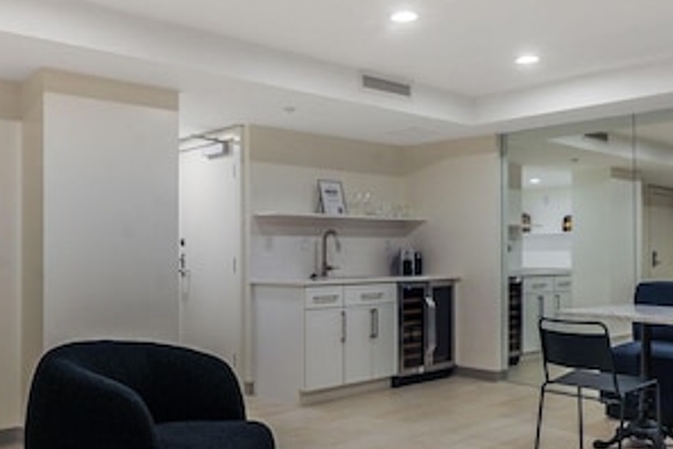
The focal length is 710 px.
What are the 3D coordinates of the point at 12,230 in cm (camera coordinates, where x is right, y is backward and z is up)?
(-207, -441, -4)

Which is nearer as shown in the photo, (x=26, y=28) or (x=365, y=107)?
(x=26, y=28)

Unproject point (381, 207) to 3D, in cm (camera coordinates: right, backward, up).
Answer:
(44, -713, 16)

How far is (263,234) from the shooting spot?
6.14 meters

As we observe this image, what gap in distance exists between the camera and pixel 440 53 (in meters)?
4.90

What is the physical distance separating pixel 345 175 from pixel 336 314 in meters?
1.62

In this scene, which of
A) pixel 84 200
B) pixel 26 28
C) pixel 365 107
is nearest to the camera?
pixel 26 28

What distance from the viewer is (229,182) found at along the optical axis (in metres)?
6.11

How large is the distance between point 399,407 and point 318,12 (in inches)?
121

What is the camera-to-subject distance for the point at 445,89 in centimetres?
594

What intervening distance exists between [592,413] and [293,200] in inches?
118

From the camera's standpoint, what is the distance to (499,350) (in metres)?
6.55

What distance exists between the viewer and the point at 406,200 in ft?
24.3

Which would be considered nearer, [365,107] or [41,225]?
[41,225]

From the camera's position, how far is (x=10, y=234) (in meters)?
4.39

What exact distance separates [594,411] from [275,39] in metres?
3.65

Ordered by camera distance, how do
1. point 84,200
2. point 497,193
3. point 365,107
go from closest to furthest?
point 84,200
point 365,107
point 497,193

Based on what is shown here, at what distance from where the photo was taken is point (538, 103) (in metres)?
5.83

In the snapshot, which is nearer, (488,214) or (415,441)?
(415,441)

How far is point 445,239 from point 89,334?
3.82 m

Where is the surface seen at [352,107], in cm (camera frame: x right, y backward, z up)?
(11, -542, 88)

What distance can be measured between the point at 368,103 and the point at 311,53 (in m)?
0.70

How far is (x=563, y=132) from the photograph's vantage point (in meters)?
6.28
